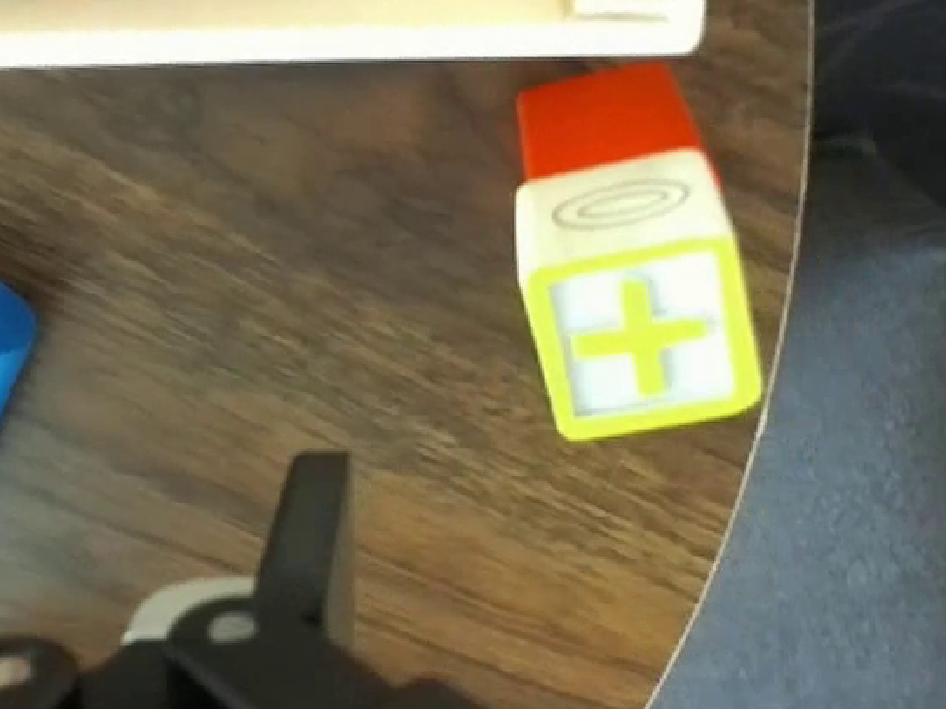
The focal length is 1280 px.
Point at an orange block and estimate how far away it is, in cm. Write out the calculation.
Pixel: (605, 121)
Edge pixels: (519, 133), (687, 106)
Span in pixels = √((687 - 519)² + (133 - 106)²) = 170 px
Actual span ≈ 3.1 cm
Depth = focal length × actual span / span in pixels = 1280 × 3.1 / 170 = 23.3 cm
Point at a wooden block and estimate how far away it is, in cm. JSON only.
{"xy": [648, 323], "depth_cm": 19.0}
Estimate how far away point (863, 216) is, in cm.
108.9
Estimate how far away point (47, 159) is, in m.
0.26
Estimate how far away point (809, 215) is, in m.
1.11
